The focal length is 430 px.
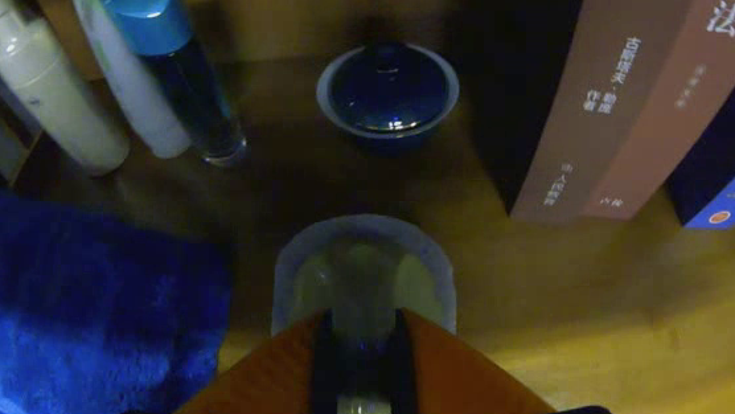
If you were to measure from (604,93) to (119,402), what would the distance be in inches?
8.77

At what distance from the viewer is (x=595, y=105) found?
0.14 metres

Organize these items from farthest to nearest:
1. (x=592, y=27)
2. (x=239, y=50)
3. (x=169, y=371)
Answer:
(x=239, y=50) → (x=169, y=371) → (x=592, y=27)

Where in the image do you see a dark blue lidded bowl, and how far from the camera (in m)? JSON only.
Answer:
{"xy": [386, 90], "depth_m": 0.211}

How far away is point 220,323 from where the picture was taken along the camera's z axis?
199mm

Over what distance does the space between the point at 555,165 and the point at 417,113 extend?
7.5 centimetres

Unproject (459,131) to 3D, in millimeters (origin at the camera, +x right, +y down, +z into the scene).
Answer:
(56, -52, 257)

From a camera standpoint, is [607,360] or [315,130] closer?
[607,360]

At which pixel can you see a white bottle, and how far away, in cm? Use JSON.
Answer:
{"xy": [46, 76], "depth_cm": 18.7}

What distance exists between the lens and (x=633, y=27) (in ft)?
0.33

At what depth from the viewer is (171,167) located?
26.5 cm

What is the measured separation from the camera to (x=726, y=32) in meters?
0.09

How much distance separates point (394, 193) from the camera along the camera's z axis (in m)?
0.24

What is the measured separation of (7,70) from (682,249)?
401mm

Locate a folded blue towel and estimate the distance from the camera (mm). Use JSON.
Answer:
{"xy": [66, 312], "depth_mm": 149}

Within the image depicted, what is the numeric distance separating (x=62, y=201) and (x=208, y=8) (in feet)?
0.63

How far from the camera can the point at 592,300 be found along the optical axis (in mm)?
195

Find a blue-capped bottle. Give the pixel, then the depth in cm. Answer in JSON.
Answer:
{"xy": [179, 68], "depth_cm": 18.3}

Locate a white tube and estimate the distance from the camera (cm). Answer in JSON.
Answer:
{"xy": [126, 76], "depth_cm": 19.9}

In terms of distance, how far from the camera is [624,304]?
190 millimetres

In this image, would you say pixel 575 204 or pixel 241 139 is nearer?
pixel 575 204

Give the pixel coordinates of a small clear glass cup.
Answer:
[364,269]

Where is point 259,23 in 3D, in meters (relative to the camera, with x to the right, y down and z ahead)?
(-0.078, -0.149, 0.277)
